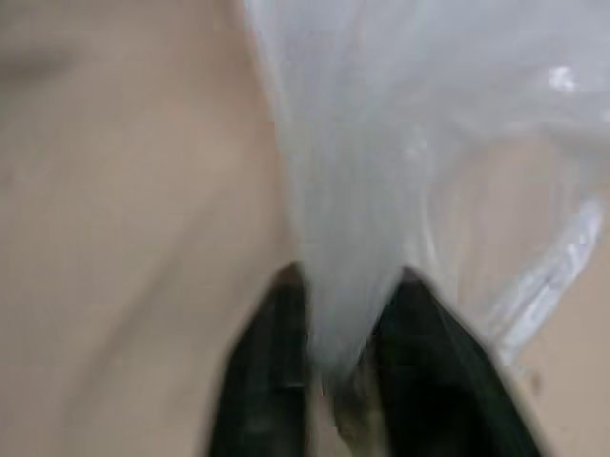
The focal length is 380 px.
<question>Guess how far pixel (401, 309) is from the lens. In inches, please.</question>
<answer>Approximately 2.6 inches.</answer>
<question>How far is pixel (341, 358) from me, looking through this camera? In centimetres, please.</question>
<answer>Approximately 7.1 centimetres.</answer>
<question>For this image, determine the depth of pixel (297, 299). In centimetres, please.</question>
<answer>Approximately 6.9 centimetres.</answer>
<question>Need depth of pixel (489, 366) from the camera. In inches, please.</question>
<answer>Approximately 2.5 inches.</answer>
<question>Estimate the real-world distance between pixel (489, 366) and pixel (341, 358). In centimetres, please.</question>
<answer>Approximately 2.6 centimetres.</answer>
